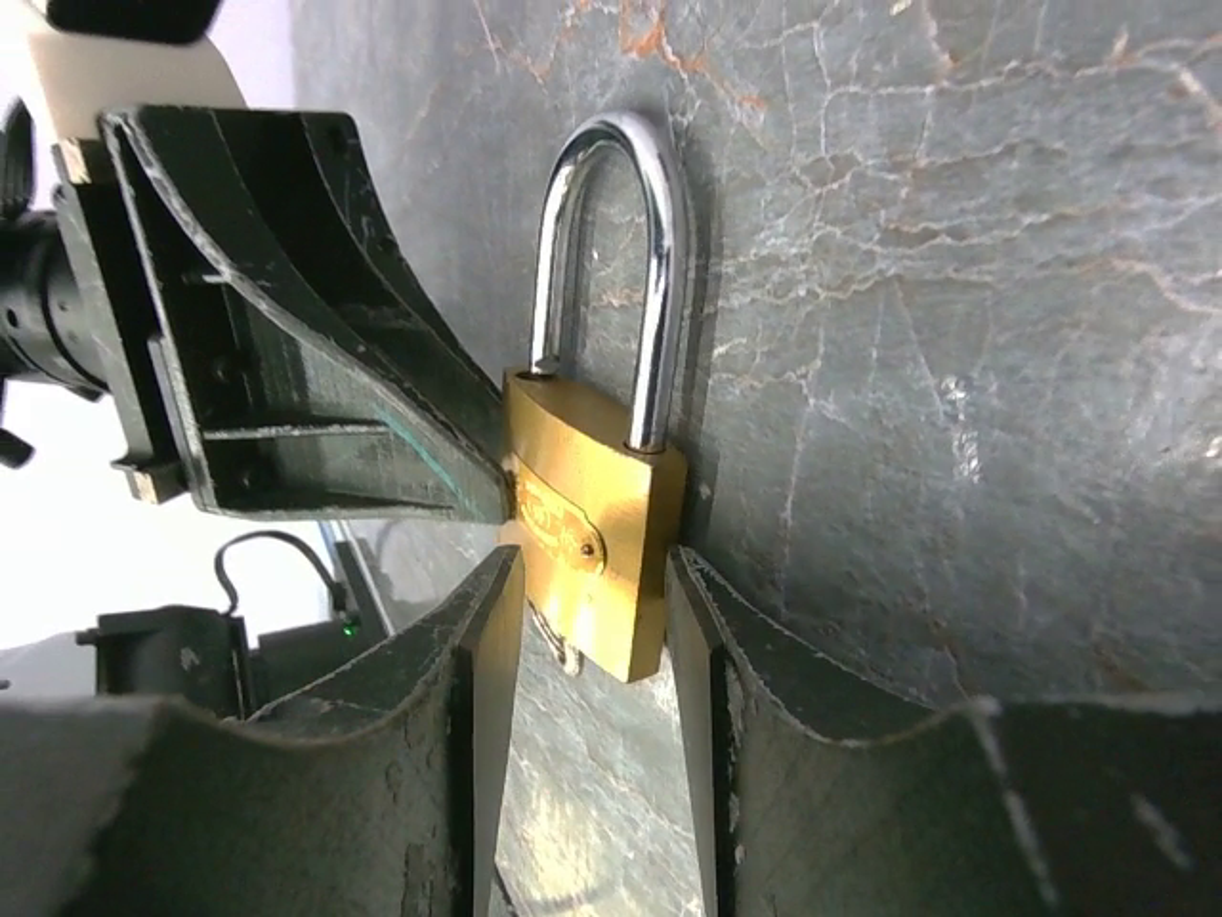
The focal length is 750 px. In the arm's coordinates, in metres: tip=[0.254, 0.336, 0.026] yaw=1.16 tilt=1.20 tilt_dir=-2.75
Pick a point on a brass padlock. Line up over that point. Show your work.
Brass padlock: at (596, 472)
Going straight down, the gripper lands at: (607, 562)
Offset right in the image: about -0.004 m
Offset up in the image: about 0.018 m
Image right, in the arm's axes = (cos(yaw), sin(yaw)) = (cos(1.16), sin(1.16)) = (0.399, 0.917)
Image up, in the arm's axes = (-sin(yaw), cos(yaw)) = (-0.917, 0.399)
Move = offset right * image right + offset up * image up = -0.004 * (0.399, 0.917) + 0.018 * (-0.917, 0.399) = (-0.018, 0.004) m
Target = tip + move = (0.254, 0.336) + (-0.018, 0.004) = (0.236, 0.340) m
Distance to move = sqrt((-0.018)^2 + 0.004^2) = 0.018 m
Lined up already (within 0.02 m)? 0.018 < 0.02, so yes
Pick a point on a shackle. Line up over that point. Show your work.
Shackle: at (625, 132)
Going straight down, the gripper lands at: (607, 562)
Offset right in the image: about -0.002 m
Offset up in the image: about 0.083 m
Image right, in the arm's axes = (cos(yaw), sin(yaw)) = (cos(1.16), sin(1.16)) = (0.399, 0.917)
Image up, in the arm's axes = (-sin(yaw), cos(yaw)) = (-0.917, 0.399)
Move = offset right * image right + offset up * image up = -0.002 * (0.399, 0.917) + 0.083 * (-0.917, 0.399) = (-0.077, 0.031) m
Target = tip + move = (0.254, 0.336) + (-0.077, 0.031) = (0.177, 0.367) m
Distance to move = sqrt((-0.077)^2 + 0.031^2) = 0.083 m
Lined up already (within 0.02 m)? 0.083 >= 0.02, so no
